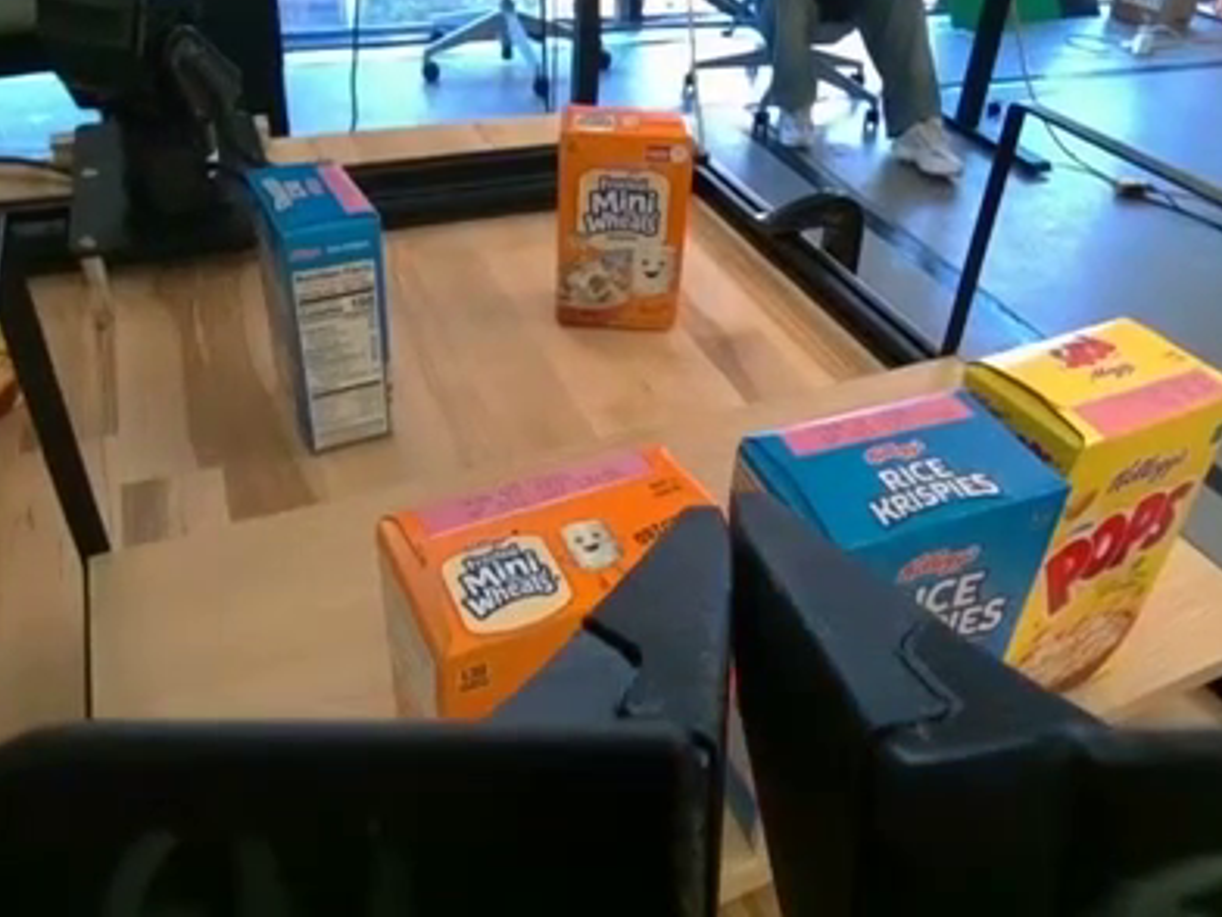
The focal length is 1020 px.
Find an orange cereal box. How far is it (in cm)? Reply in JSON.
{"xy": [628, 148], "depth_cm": 55.2}
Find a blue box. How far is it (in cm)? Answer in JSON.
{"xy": [911, 478], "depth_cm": 24.3}
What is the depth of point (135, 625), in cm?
34.5
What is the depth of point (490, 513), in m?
0.223
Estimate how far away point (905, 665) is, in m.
0.067
